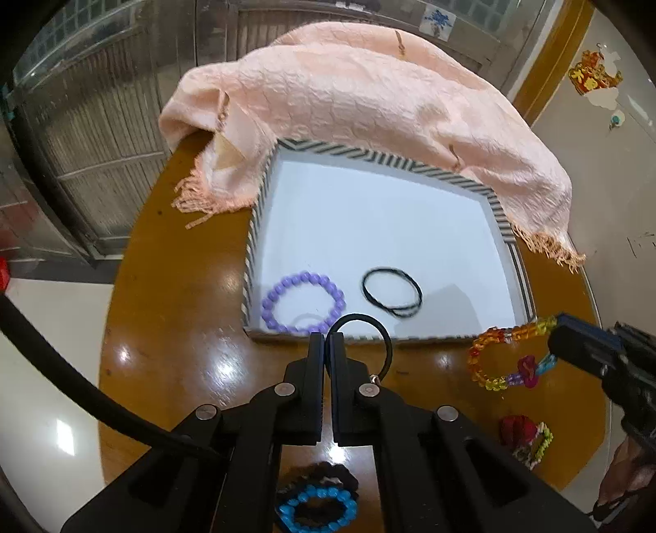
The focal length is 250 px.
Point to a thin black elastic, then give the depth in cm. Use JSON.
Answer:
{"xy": [383, 269], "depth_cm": 25.3}

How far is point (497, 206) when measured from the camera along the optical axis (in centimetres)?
31.2

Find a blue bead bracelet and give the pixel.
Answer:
[318, 504]

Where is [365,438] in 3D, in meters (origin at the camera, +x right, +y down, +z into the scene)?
(0.011, 0.051, 0.067)

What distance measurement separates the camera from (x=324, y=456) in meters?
0.171

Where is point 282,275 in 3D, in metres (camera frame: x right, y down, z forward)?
(-0.043, 0.000, 0.232)

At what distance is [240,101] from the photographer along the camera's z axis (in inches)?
9.85

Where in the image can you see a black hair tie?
[388,345]

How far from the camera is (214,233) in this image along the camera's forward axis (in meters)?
0.246

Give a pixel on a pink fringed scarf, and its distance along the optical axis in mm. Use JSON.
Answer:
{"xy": [369, 94], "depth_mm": 247}

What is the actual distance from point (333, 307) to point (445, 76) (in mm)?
518

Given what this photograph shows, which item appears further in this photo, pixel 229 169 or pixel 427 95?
pixel 427 95

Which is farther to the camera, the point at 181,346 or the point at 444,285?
the point at 444,285

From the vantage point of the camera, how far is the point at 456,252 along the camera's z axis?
0.945ft

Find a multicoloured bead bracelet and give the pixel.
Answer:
[474,367]

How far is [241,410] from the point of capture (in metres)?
0.074

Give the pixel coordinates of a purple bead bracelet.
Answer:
(283, 287)

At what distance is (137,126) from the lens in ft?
1.555

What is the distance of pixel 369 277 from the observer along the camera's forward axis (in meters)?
0.249

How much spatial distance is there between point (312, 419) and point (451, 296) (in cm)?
23.8

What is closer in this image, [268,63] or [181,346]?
[181,346]

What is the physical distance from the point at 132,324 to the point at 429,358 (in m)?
0.295

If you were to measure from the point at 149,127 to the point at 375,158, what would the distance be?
66.3 centimetres
